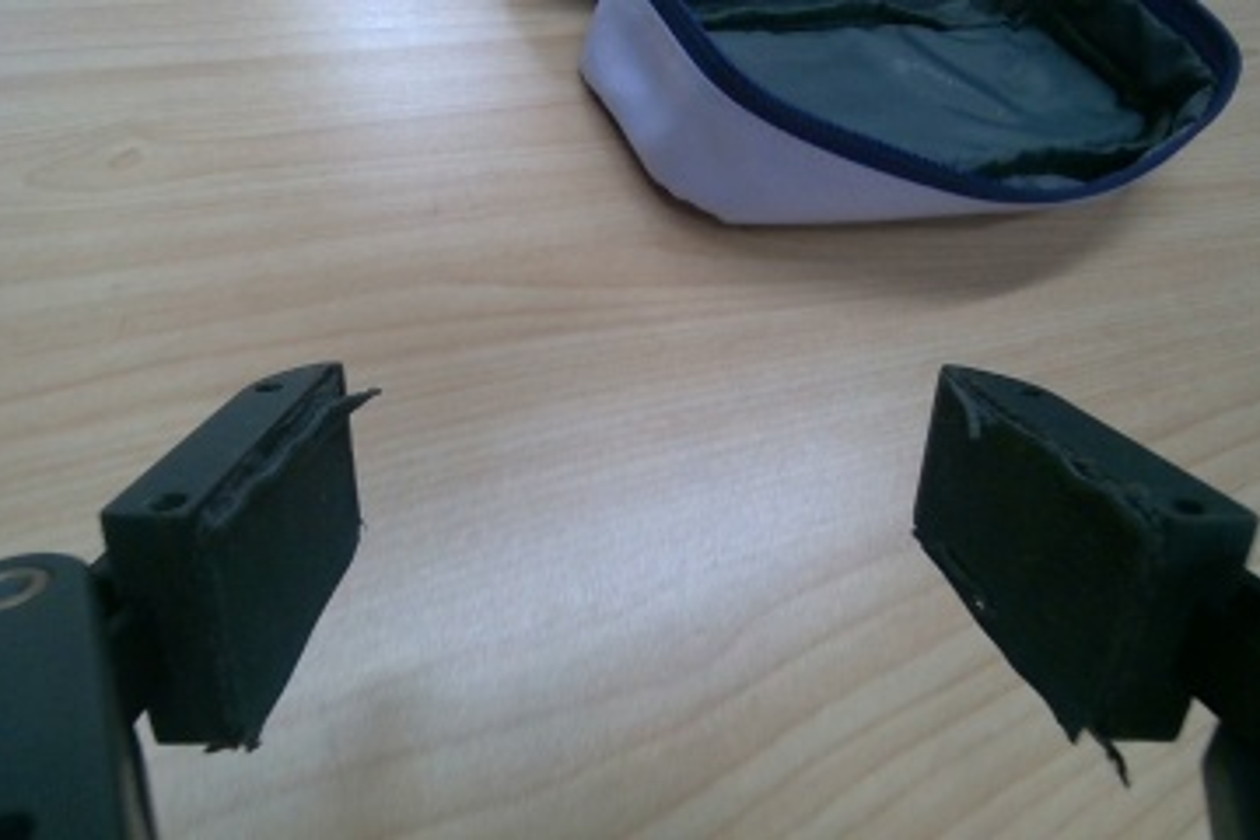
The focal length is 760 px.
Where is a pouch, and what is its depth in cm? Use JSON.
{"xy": [736, 103], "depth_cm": 19.7}
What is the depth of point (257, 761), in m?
0.136
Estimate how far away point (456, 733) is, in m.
0.144
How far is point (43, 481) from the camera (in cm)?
15.5
